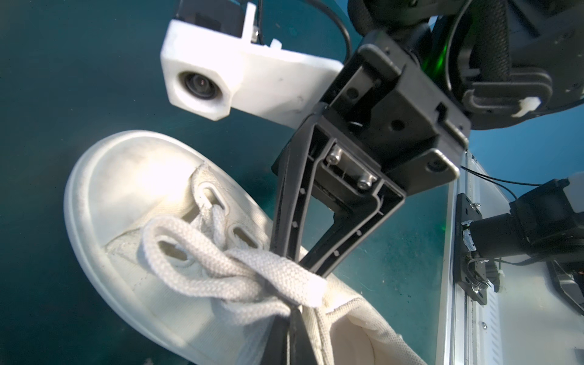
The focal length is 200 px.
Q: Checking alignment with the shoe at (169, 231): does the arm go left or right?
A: left
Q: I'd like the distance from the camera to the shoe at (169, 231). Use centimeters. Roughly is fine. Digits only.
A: 8
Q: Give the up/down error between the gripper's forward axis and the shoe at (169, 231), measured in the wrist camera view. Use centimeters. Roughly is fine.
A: 4 up
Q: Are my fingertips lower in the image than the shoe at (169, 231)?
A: yes
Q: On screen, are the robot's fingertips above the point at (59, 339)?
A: yes
